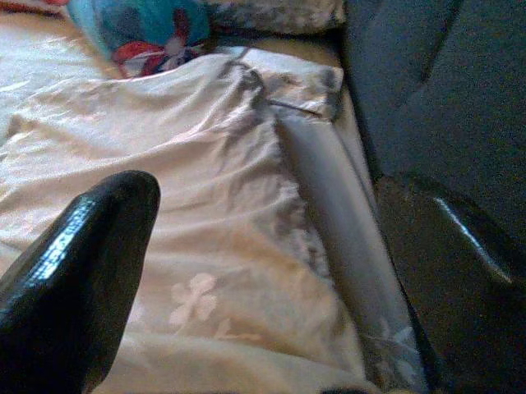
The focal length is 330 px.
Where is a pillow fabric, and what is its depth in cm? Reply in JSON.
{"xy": [149, 36], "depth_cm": 58.4}
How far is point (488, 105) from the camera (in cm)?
25.6
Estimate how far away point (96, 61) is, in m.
0.725
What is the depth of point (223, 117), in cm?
40.6
